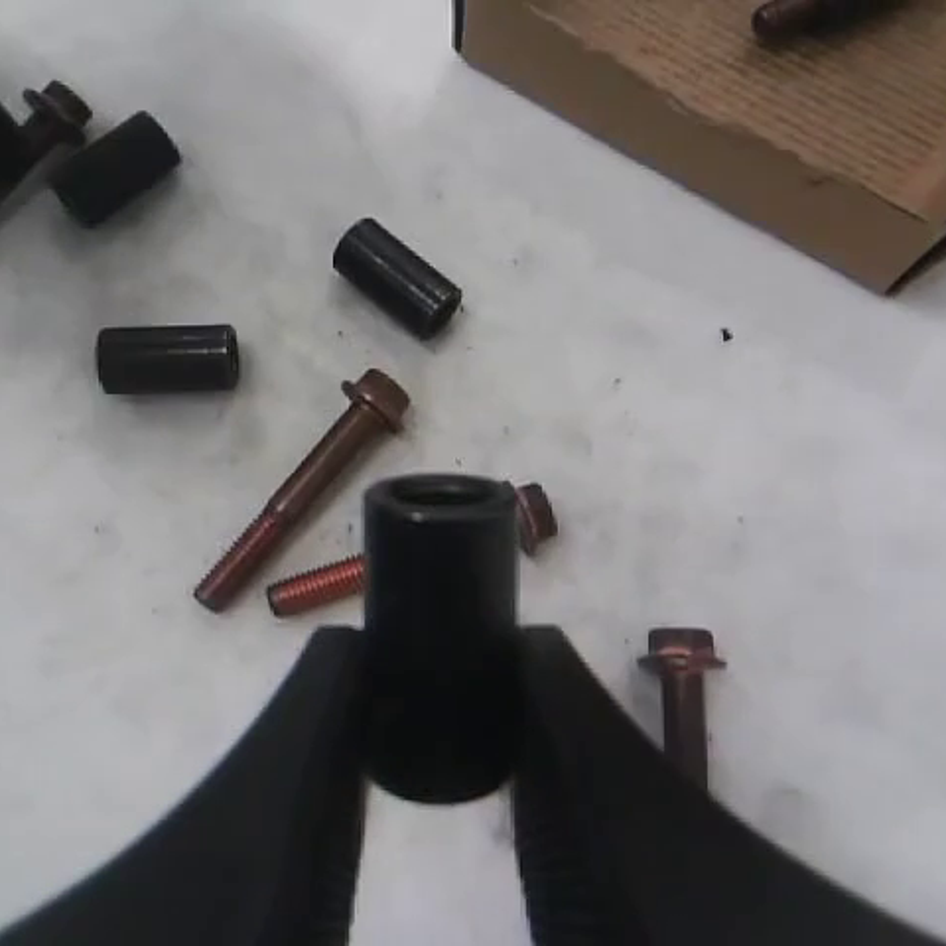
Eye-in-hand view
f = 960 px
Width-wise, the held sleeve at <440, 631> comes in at 1.6 cm.
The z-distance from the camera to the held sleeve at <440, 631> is 10.3 cm.
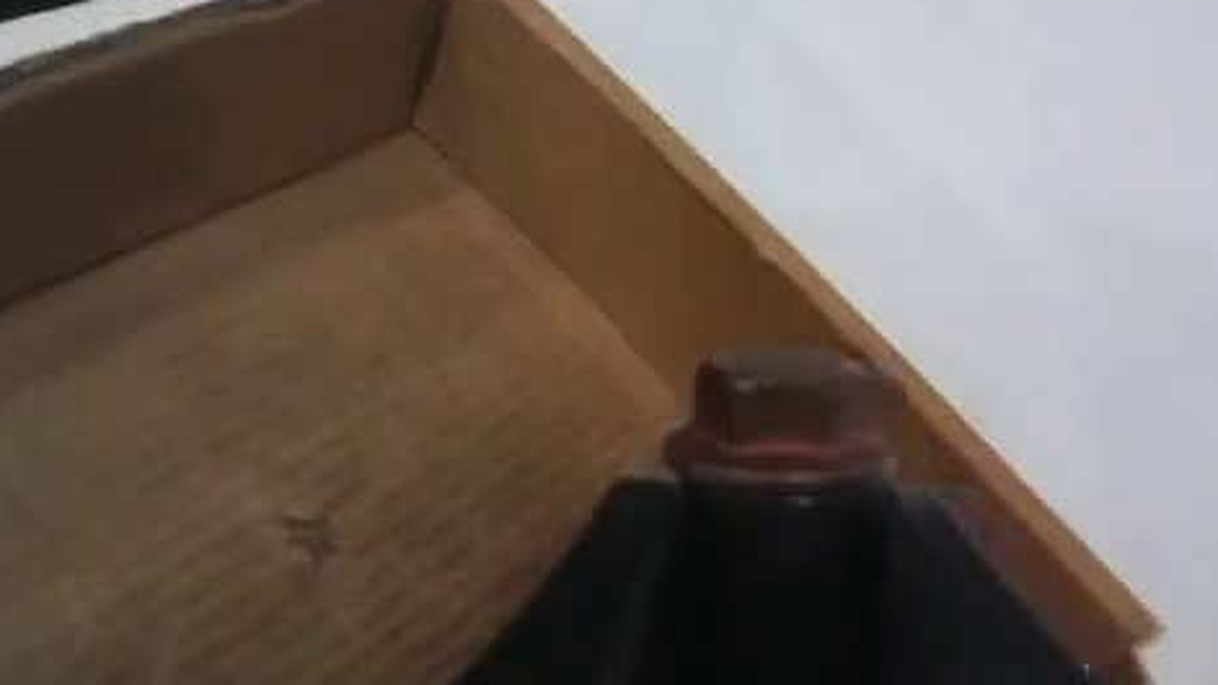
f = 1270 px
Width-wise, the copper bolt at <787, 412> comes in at 1.9 cm.
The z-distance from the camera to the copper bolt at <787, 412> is 10.7 cm.
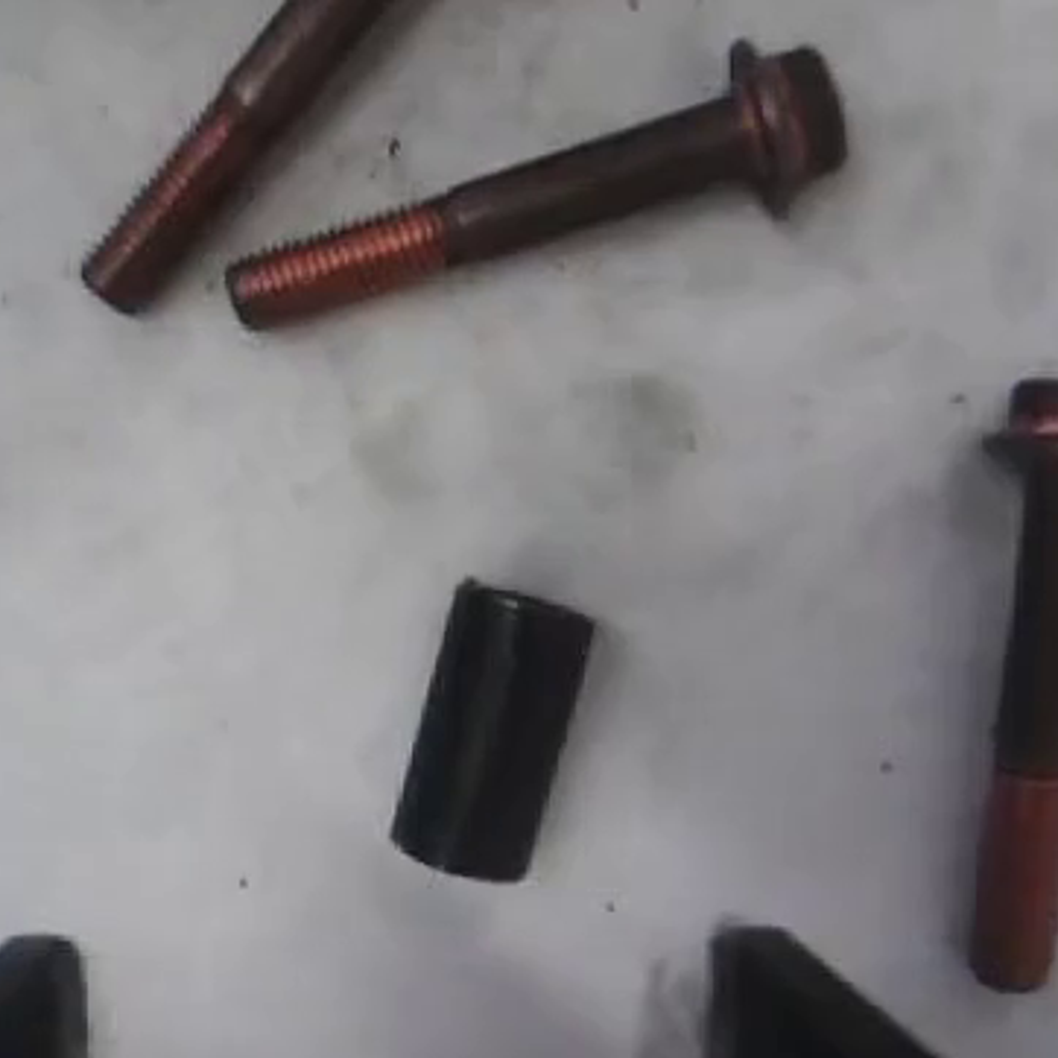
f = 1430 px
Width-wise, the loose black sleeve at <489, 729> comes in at 1.8 cm.
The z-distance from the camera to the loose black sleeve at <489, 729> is 17.1 cm.
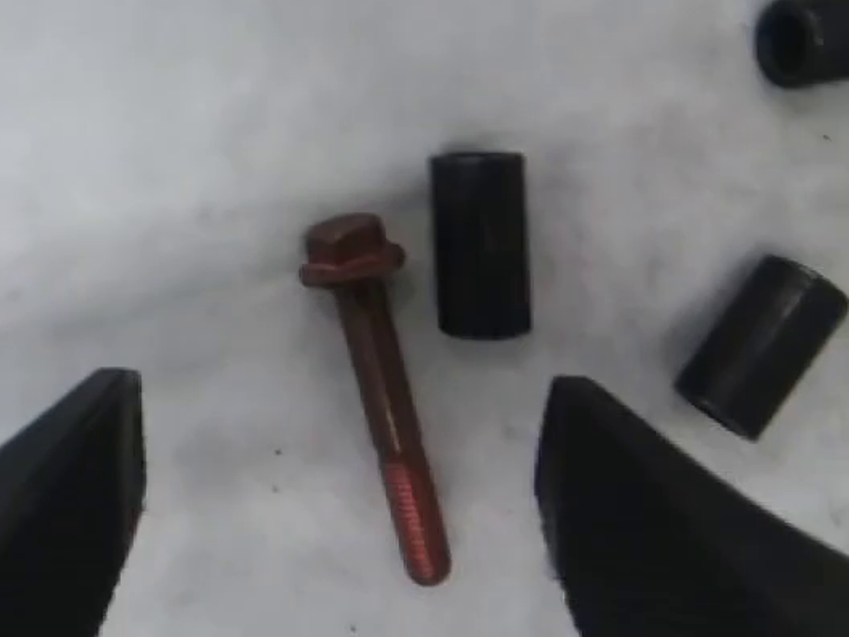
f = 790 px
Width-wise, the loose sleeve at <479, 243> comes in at 1.7 cm.
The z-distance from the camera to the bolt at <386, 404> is 15.0 cm.
